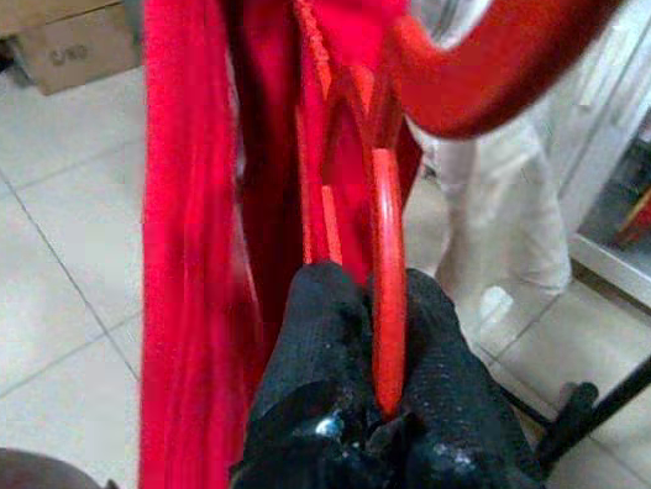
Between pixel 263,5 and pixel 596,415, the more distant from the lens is pixel 596,415.
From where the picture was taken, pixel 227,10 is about seventeen centimetres away.
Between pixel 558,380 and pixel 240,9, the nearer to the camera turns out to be pixel 240,9.
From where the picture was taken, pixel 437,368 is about seven centimetres away.
